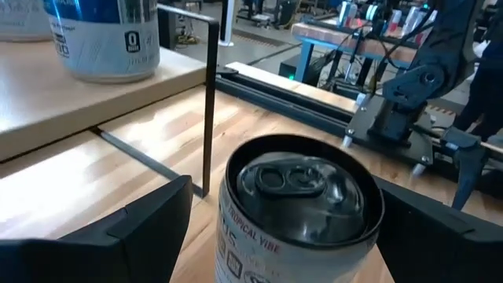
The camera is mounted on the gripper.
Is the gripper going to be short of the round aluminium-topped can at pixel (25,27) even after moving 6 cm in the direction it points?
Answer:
Yes.
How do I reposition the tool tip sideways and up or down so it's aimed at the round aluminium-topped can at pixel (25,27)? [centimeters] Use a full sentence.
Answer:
The sideways and vertical offset from the gripper's axis to the round aluminium-topped can at pixel (25,27) is 17.7 cm to the left and 7.2 cm up.
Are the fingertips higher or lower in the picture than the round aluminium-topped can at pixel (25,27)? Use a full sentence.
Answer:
The fingertips are lower in the picture.
